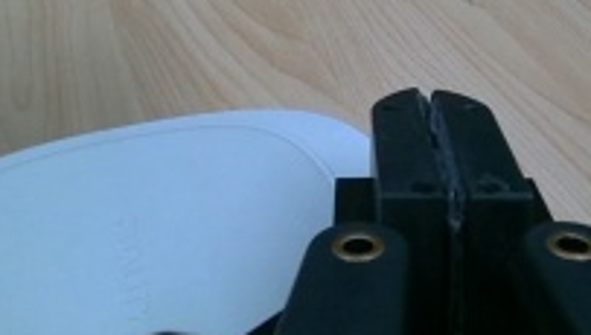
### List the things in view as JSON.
["black gripper", "white object with a rounded edge", "wood-grain surface"]

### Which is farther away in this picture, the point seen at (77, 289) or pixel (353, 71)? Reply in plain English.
Pixel (353, 71), it's more distant.

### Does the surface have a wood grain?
Yes, the surface has a light wood grain.

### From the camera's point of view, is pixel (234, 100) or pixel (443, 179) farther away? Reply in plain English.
I think pixel (234, 100).

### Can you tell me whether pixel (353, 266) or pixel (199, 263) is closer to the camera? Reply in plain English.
Pixel (353, 266), it seems.

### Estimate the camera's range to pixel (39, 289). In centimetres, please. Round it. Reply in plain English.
It's roughly 9 cm from the lens.

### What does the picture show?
A black robot gripper with its jaws together is beside a smooth white object with a rounded edge, over a light wood-grain surface.

